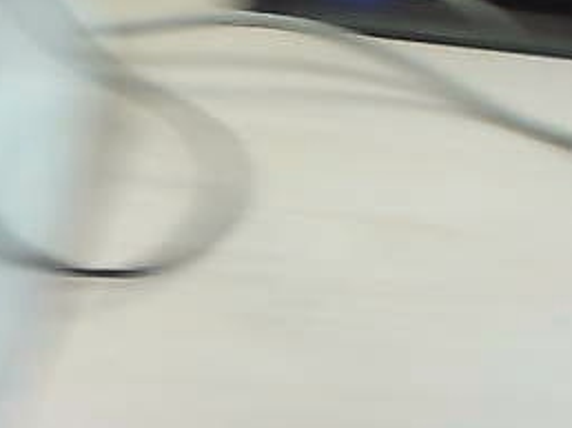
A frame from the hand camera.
Operator: Find the distance between the point at (386, 338) and the camera. Measure in metres. No need to be exact. Return JSON.
Robot: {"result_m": 0.33}
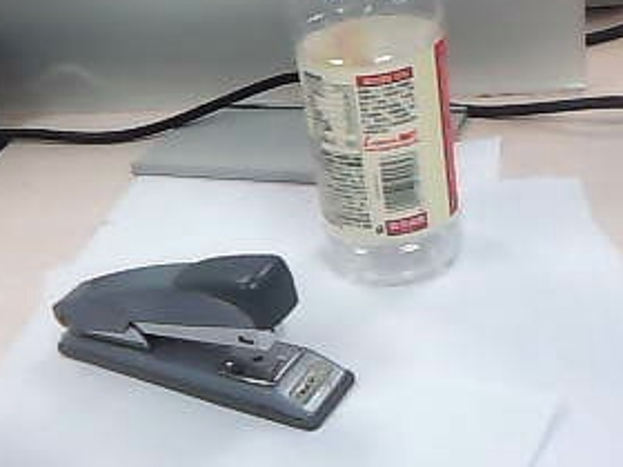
Operator: Find the distance between the point at (430, 456) and the camera. Measure in metres. No need to be exact. Return JSON.
Robot: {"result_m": 0.36}
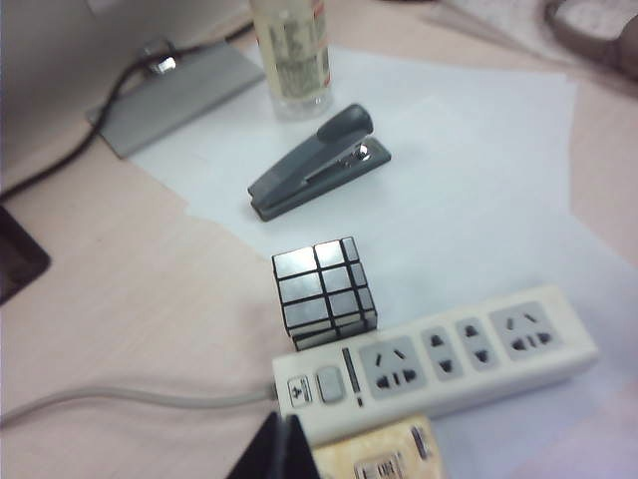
Operator: Find the distance between the point at (113, 269) and the camera. Measure in metres. No need to be exact. Return JSON.
Robot: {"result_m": 0.38}
